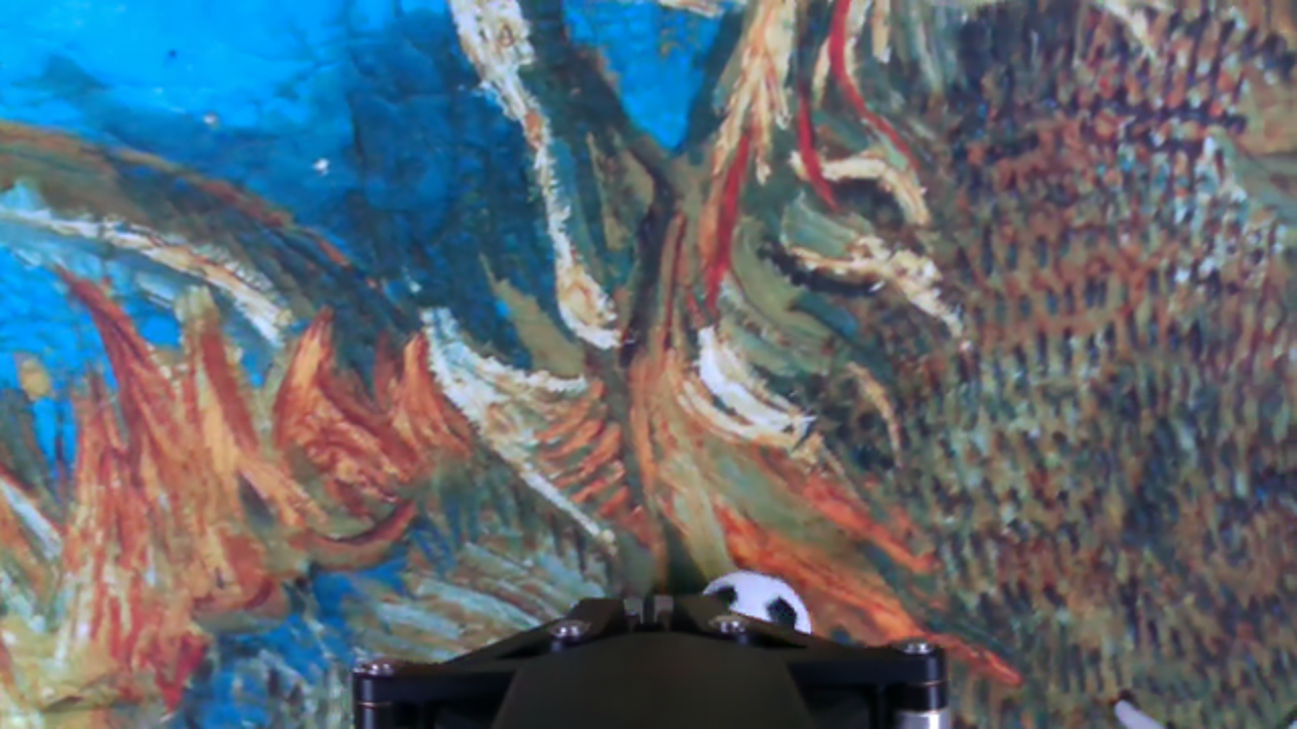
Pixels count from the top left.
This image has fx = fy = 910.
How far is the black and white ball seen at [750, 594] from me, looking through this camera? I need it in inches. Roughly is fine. ~11 inches
